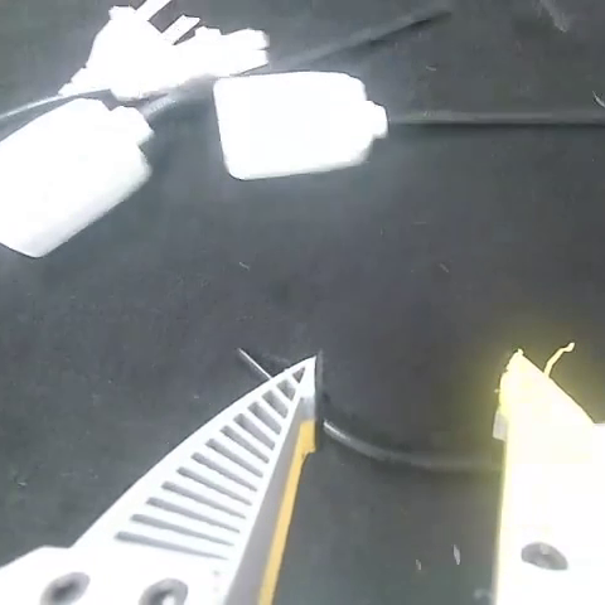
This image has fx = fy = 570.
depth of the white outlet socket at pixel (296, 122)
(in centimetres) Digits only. 20.3
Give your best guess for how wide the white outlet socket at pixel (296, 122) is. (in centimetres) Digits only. 3.6
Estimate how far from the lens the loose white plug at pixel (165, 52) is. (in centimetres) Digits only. 20.7
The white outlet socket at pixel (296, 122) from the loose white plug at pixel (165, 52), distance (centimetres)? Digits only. 5.4
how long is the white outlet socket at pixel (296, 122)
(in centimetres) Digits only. 6.2
